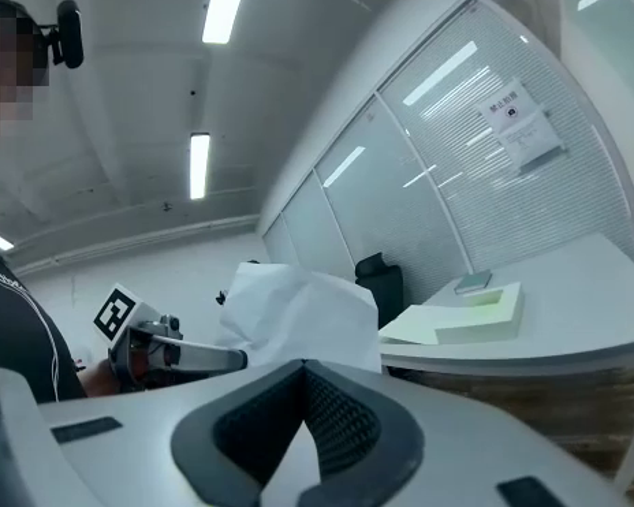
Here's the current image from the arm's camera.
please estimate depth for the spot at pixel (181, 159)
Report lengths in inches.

about 120.6 in

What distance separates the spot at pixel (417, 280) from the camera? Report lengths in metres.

about 1.697 m

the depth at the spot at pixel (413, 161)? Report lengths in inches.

about 59.0 in

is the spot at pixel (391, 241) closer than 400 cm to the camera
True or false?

true

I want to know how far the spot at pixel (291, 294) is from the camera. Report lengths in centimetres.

about 24.2 cm

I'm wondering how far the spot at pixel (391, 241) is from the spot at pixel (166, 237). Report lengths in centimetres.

about 382.3 cm

